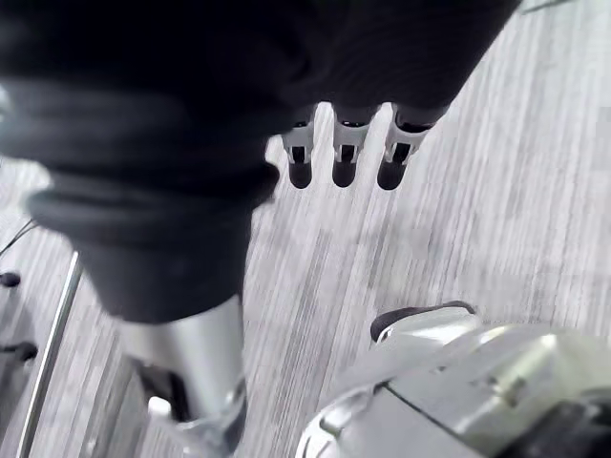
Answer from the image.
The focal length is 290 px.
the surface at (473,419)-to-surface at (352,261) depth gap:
46 cm.
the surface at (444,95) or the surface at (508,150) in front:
The surface at (444,95).
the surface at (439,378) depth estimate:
18 cm.
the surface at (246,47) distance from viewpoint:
5 cm.
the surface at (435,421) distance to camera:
16 cm.
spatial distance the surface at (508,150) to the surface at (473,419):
57 cm.
